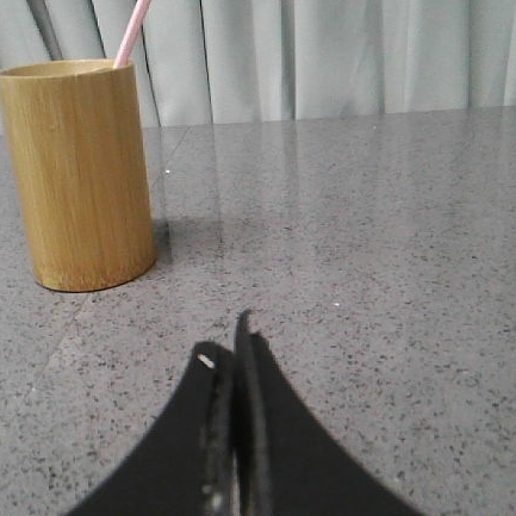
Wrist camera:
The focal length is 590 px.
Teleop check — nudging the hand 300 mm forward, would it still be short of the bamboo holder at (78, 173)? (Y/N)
N

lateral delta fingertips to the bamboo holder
left 85 mm

